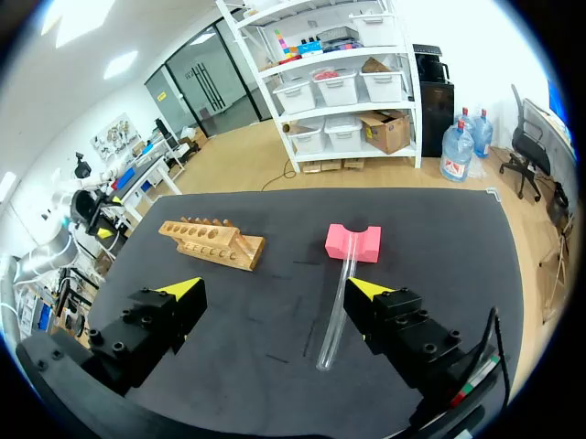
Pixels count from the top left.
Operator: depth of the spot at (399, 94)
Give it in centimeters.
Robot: 94.6 centimeters.
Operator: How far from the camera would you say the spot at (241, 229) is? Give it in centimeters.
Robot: 42.6 centimeters.
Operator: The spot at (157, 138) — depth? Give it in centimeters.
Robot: 339.0 centimeters.
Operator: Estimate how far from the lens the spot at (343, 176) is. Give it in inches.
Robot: 62.3 inches.
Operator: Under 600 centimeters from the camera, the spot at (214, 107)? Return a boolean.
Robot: True
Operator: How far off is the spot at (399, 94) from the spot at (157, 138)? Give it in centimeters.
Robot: 434.9 centimeters.
